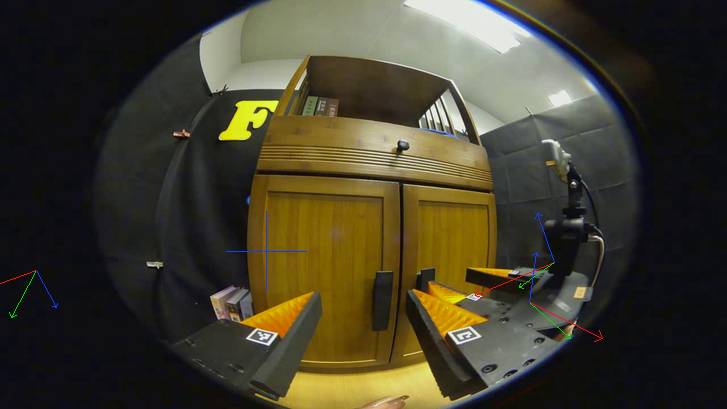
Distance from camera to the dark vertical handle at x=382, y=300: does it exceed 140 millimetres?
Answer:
Yes
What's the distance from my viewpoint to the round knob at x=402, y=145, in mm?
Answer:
341
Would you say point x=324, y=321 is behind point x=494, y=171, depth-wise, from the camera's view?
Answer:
No
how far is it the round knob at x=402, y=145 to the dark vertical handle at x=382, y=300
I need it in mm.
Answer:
332
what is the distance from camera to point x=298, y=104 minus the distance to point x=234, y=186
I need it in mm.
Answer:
-140
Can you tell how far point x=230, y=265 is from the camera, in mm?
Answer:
589
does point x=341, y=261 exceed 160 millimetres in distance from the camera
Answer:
Yes
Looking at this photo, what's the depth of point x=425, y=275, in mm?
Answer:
294
